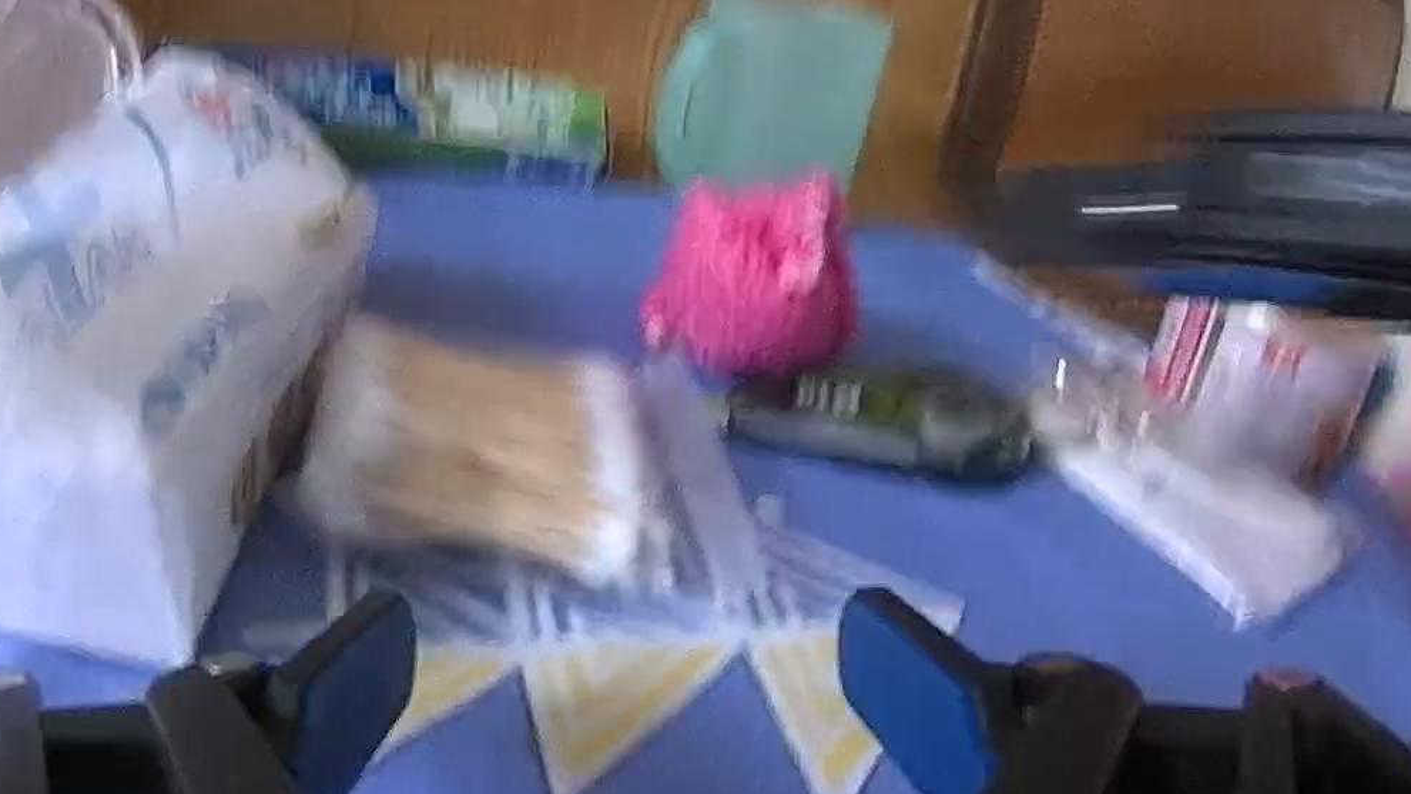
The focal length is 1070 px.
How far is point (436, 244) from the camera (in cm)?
36.4
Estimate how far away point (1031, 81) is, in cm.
52.2
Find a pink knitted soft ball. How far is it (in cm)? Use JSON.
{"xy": [756, 288], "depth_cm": 28.0}
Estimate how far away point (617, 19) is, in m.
0.500
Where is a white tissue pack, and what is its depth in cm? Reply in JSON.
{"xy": [43, 442], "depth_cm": 14.6}
